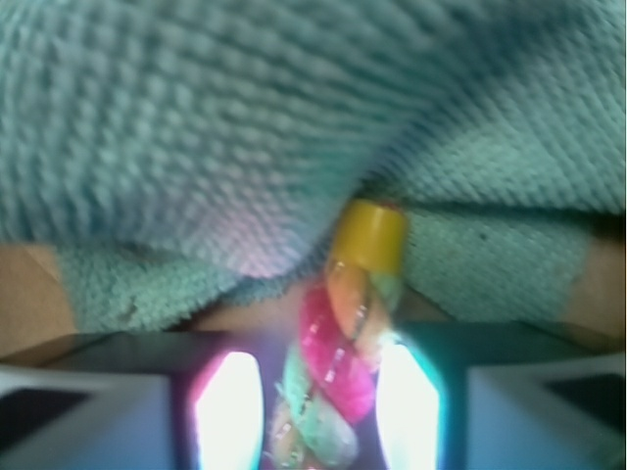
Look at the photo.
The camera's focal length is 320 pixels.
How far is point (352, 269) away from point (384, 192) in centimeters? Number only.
1.4
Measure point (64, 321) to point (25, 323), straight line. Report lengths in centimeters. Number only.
1.5
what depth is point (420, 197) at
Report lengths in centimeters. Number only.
5.3
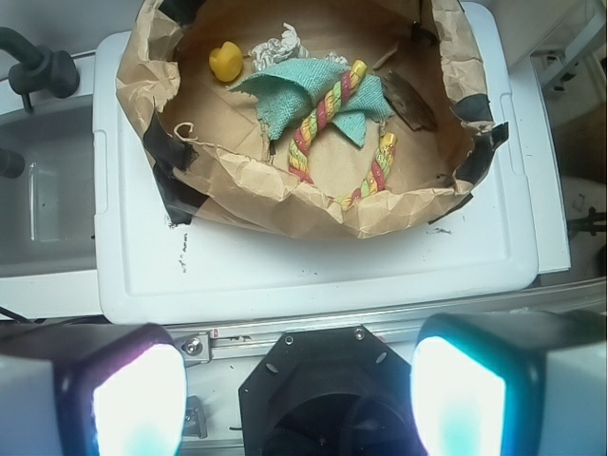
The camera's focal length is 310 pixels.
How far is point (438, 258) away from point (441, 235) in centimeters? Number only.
2.2
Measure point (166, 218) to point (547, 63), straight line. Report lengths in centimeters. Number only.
40.7
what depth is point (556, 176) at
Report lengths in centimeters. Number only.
28.8
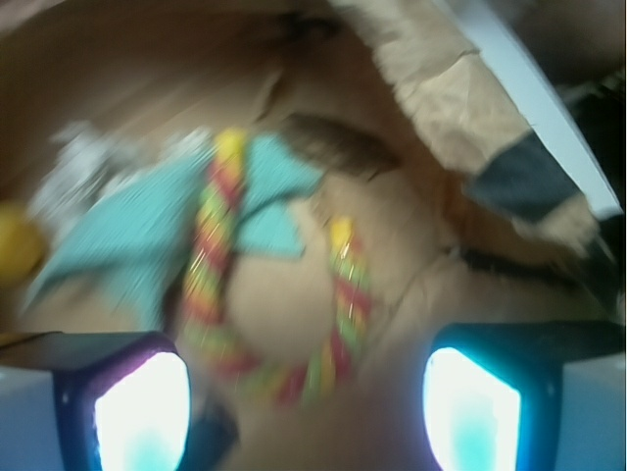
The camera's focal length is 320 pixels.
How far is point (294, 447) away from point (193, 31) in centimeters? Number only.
22.9
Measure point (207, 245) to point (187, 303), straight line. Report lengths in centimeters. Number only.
3.5
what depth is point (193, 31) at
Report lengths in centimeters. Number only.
16.8
